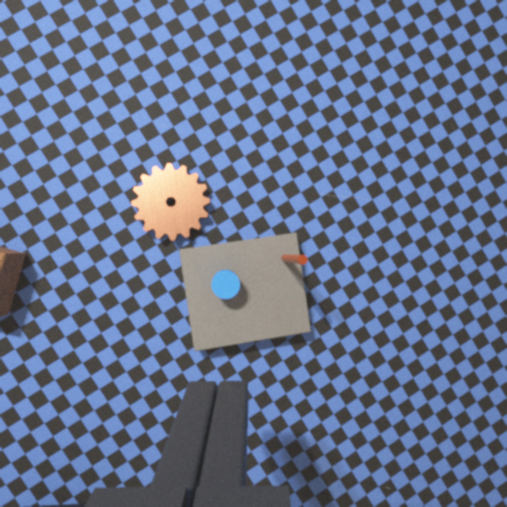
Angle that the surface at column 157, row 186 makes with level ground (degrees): 0
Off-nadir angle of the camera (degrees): 5
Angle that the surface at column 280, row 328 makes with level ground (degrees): 0
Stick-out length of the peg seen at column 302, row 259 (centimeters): 5
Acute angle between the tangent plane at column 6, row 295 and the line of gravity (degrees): 0
